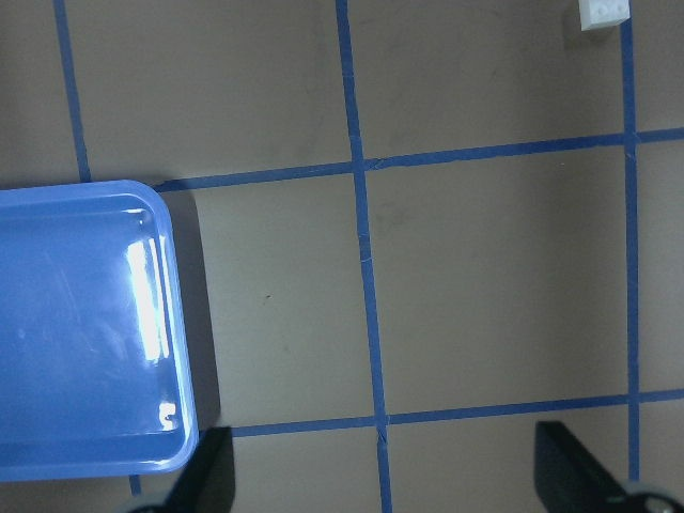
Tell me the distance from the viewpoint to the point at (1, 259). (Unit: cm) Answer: 45.7 centimeters.
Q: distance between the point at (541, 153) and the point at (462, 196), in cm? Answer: 7.7 centimeters.
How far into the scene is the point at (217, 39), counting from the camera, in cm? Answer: 42.7 centimeters.
